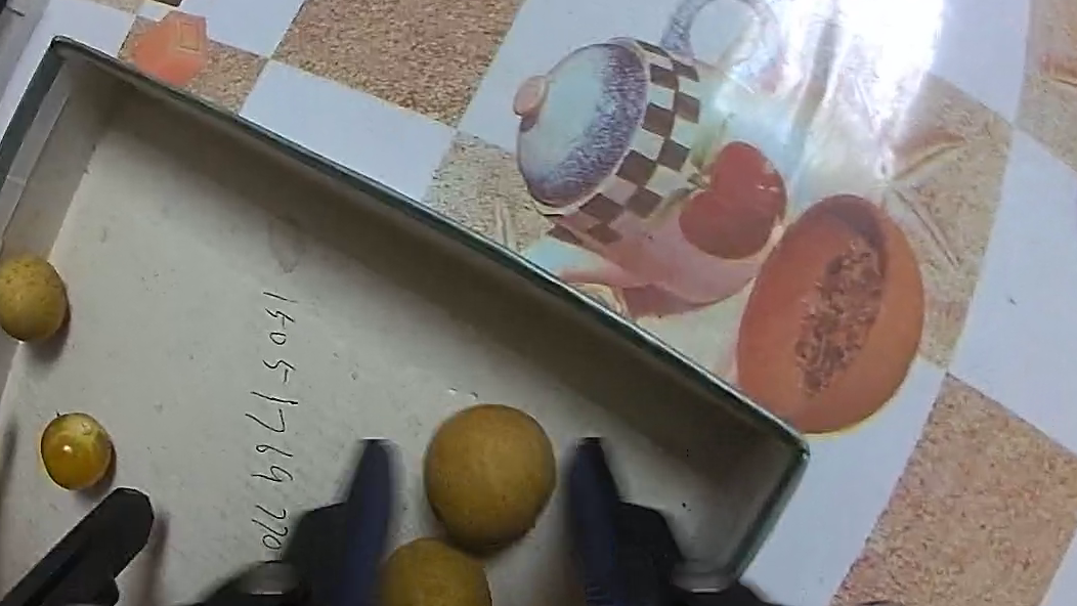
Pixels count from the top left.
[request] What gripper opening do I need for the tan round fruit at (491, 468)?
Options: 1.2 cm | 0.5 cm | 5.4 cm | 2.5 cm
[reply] 2.5 cm
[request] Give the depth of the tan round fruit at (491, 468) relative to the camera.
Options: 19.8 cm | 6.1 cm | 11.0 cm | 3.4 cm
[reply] 11.0 cm
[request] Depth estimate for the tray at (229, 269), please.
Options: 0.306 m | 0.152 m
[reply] 0.152 m
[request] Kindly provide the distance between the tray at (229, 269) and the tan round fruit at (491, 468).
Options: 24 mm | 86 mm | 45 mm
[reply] 86 mm
